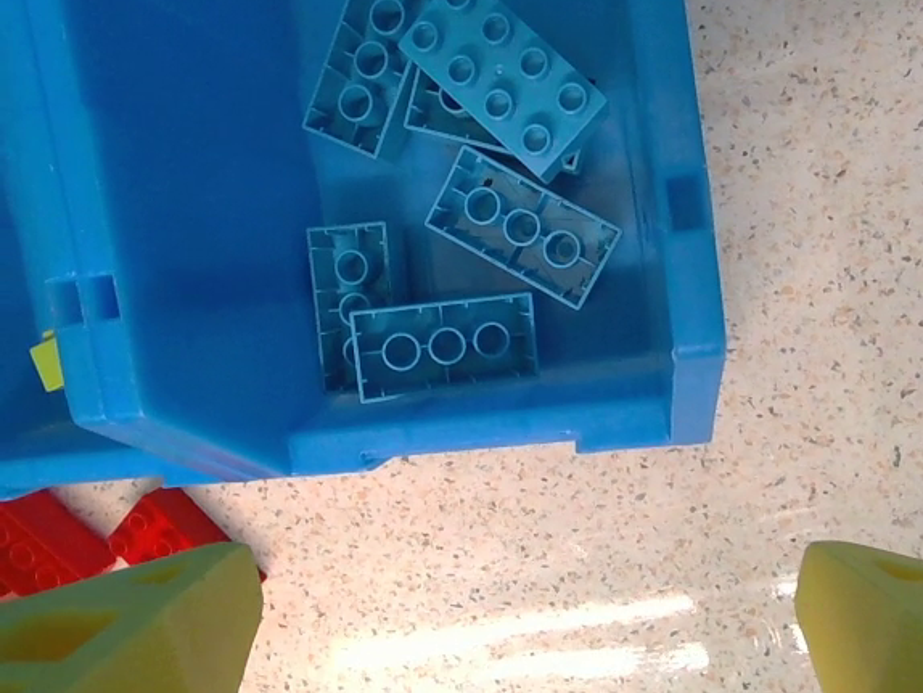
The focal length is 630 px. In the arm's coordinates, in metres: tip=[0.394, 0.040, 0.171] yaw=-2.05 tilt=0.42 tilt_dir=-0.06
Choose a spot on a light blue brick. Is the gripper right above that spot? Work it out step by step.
Light blue brick: pixel (362, 92)
Going straight down, the gripper lands at: (583, 425)
Offset right in the image ≈ -0.083 m
Offset up in the image ≈ 0.115 m
Image right, in the arm's axes = (cos(yaw), sin(yaw)) = (cos(-2.05), sin(-2.05)) = (-0.461, -0.887)
Image up, in the arm's axes = (-sin(yaw), cos(yaw)) = (0.887, -0.461)
Move = offset right × image right + offset up × image up = -0.083 × (-0.461, -0.887) + 0.115 × (0.887, -0.461) = (0.140, 0.021) m
Target = tip + move = (0.394, 0.040) + (0.140, 0.021) = (0.534, 0.061) m
Length of the move = √(0.140² + 0.021²) = 0.142 m
Lined up (within 0.02 m)? 0.142 ≥ 0.02, so no
